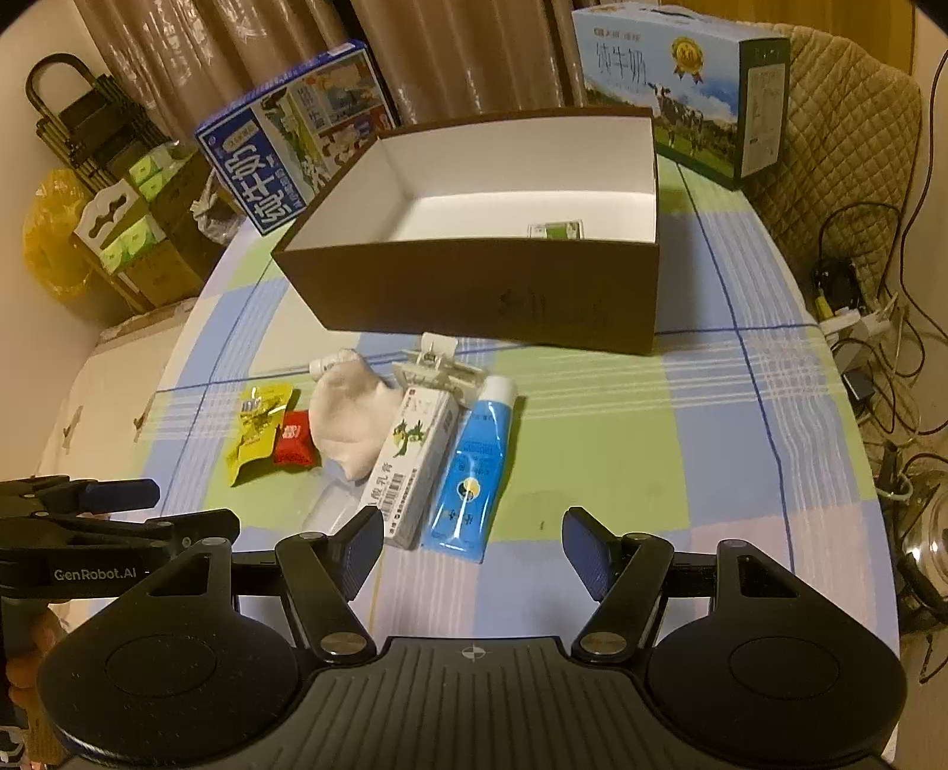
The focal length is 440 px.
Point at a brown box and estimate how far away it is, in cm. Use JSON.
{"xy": [449, 207], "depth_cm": 53.4}
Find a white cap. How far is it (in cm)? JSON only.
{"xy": [498, 388], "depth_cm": 34.4}
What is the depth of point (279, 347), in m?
0.48
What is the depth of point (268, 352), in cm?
48.3
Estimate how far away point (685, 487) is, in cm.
28.7
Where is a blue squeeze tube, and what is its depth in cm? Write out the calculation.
Pixel: (459, 528)
Endpoints: (451, 553), (503, 376)
Size in pixels = √((503 − 451)² + (553 − 376)²) = 184 px
Physical size ≈ 14.1 cm
Distance = focal length × physical size ÷ size in pixels = 440 × 14.1 ÷ 184 = 33.7 cm
